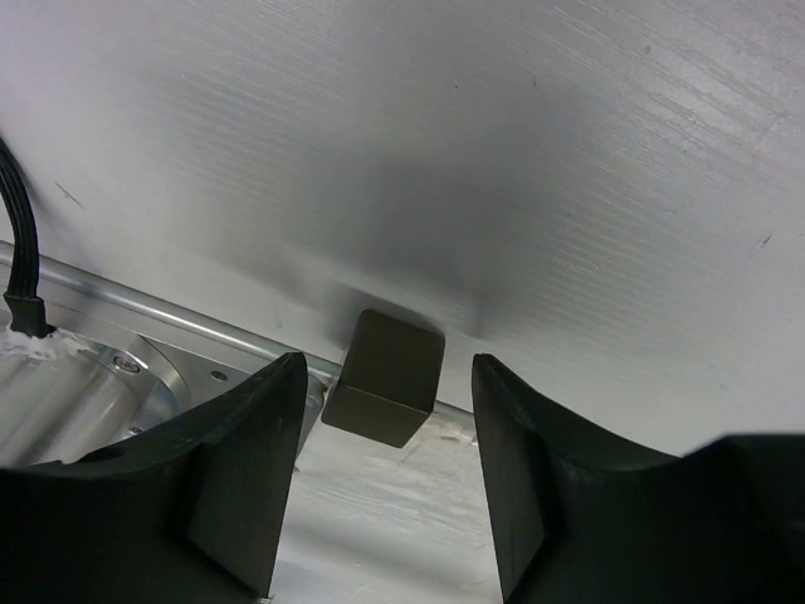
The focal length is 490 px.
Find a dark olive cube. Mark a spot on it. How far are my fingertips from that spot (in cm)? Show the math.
Where the fingertips would meet: at (383, 387), depth ≈ 14.8 cm
Dark olive cube: at (381, 402), depth ≈ 14.1 cm
Ahead = object depth - fingertip depth = 14.1 - 14.8 = -0.7 cm
Right of the fingertips ≈ 0.0 cm
Down from the fingertips ≈ 0.3 cm
Straight-line distance = sqrt(ahead^2 + right^2 + down^2) = sqrt((-0.7)^2 + 0.0^2 + 0.3^2) = 0.8 cm
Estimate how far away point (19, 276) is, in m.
0.153
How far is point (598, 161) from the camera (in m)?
0.108
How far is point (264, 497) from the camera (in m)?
0.104
